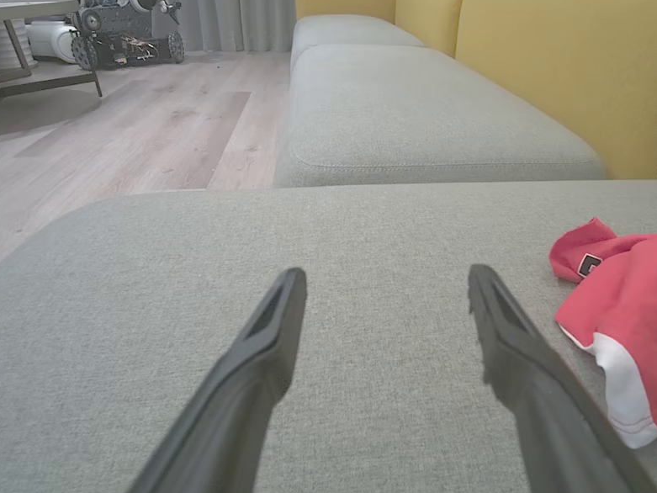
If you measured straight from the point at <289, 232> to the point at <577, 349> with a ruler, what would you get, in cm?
25.0 cm
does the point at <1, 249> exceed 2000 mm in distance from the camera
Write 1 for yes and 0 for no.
0
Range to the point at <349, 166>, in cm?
It's about 62.6 cm away.
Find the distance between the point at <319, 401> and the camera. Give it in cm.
The point at <319, 401> sits about 23.1 cm away.
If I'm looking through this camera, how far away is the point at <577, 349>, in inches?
About 9.5 in.
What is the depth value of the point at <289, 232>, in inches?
The depth is 15.0 in.
